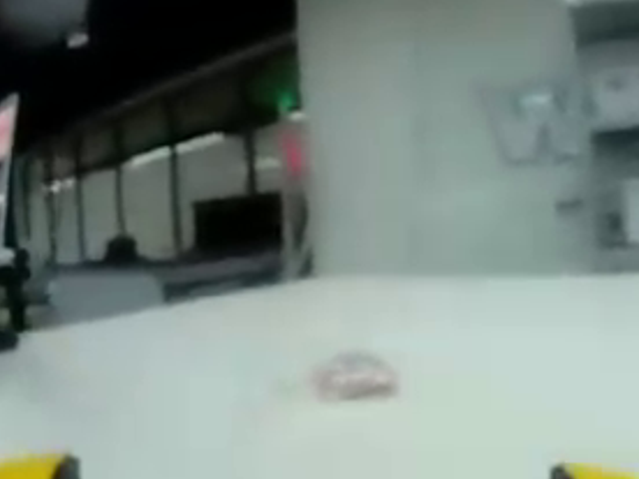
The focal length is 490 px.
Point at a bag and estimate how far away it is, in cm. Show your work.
Location: (353, 378)
Opposite edges: (311, 376), (397, 376)
Size in pixels = 397 - 311 = 86 px
Actual size: about 7.5 cm
Depth = focal length * actual size / size in pixels = 490 * 7.5 / 86 = 42.7 cm
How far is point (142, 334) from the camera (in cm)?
70.1
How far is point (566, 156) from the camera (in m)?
2.35
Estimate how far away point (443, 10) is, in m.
2.72
